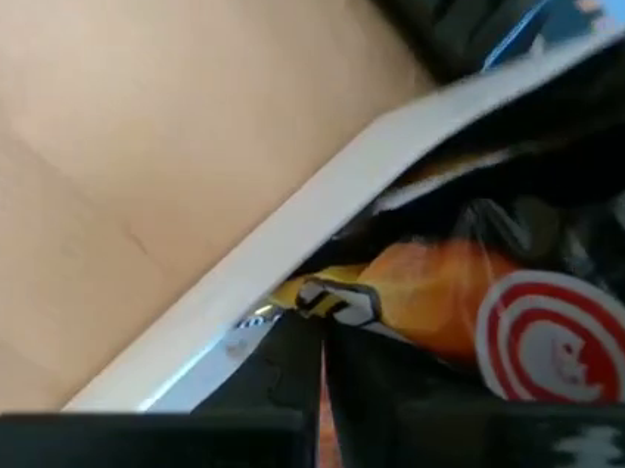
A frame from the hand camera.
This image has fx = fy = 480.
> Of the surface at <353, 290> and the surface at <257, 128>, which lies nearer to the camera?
The surface at <353, 290>.
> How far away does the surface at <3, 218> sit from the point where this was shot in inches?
About 4.9 in.
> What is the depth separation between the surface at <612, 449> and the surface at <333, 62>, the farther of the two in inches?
About 4.1 in.
